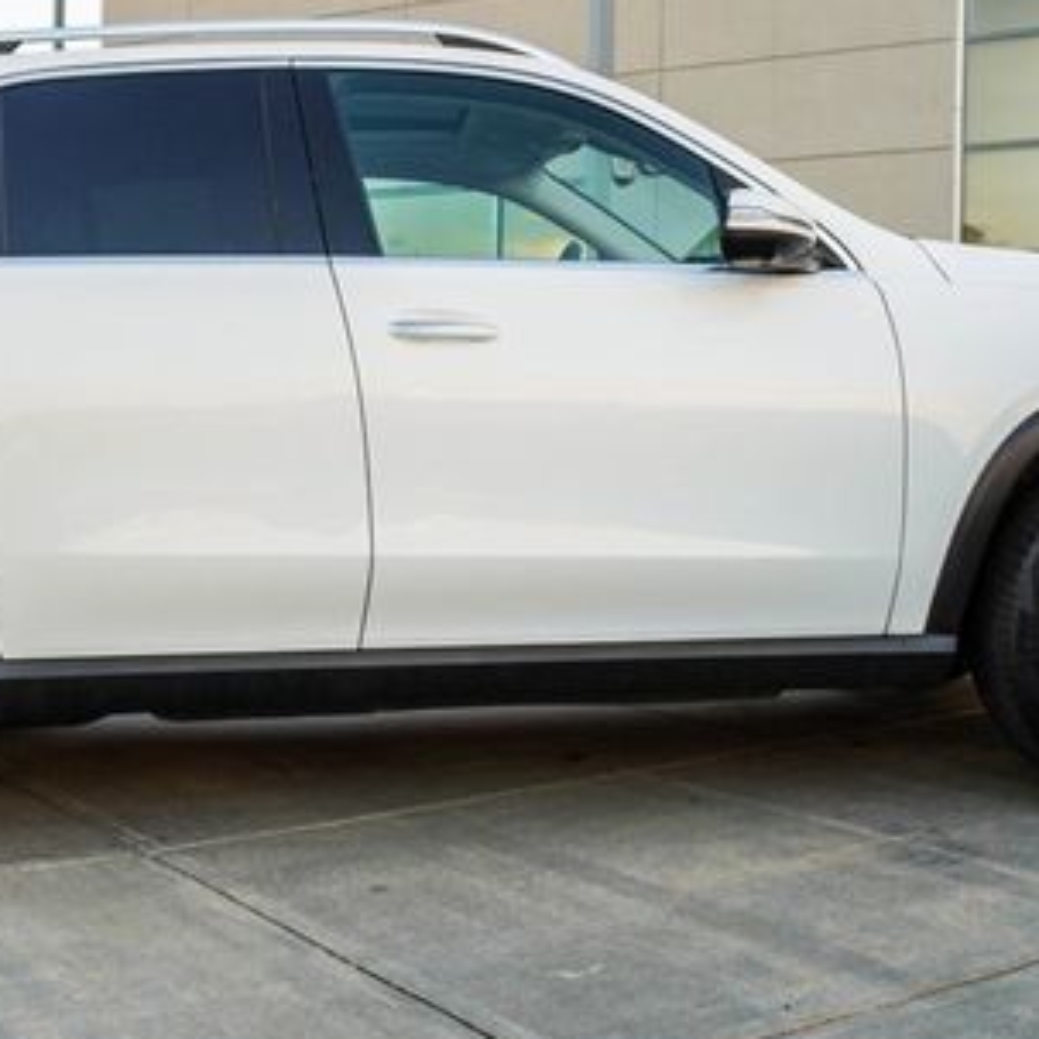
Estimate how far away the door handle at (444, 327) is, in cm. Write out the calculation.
Edges: (389, 326), (497, 328)
True span ≈ 22.1 cm
Span in pixels = sqrt((497 - 389)^2 + (328 - 326)^2) = 108 px
Focal length ≈ 1710 px
Distance = focal length * true span / span in pixels = 1710 * 22.1 / 108 = 349.9 cm
